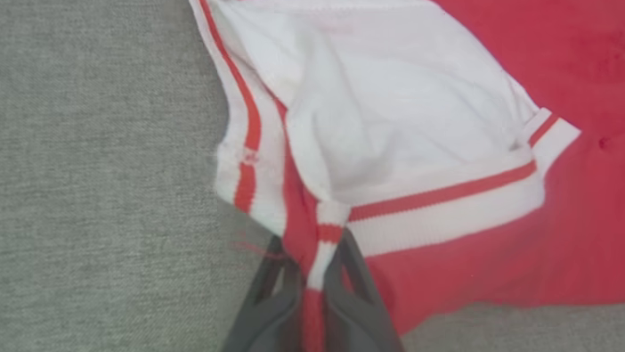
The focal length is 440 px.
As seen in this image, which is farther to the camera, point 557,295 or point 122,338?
point 557,295

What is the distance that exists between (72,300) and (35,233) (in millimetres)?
26

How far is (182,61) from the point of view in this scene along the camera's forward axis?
0.180 meters

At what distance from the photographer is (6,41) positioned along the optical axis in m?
0.173

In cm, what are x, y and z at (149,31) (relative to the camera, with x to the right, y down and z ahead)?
(-6.6, -5.9, 18.4)

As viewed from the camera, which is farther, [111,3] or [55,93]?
[111,3]

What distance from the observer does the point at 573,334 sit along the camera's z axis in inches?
6.27

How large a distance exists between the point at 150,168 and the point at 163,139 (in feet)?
0.041

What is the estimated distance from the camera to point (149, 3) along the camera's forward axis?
0.628 ft

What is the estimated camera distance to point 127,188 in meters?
0.154

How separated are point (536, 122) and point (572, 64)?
59 millimetres

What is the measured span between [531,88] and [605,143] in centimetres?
4.0

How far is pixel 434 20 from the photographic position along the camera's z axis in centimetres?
17.2

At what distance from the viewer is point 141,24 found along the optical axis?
0.186 meters

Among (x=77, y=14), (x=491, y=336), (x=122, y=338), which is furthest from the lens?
(x=77, y=14)

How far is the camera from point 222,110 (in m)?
0.172

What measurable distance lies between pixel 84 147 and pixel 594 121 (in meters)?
0.212

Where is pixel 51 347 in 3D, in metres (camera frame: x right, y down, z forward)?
(-0.078, 0.052, 0.130)

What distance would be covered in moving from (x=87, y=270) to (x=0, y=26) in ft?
0.354

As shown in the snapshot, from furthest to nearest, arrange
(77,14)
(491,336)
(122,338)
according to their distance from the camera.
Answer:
(77,14), (491,336), (122,338)

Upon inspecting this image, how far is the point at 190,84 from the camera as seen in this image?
176 mm

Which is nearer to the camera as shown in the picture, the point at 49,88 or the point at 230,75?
the point at 230,75

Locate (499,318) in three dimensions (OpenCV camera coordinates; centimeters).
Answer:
(7.0, 5.3, 15.7)
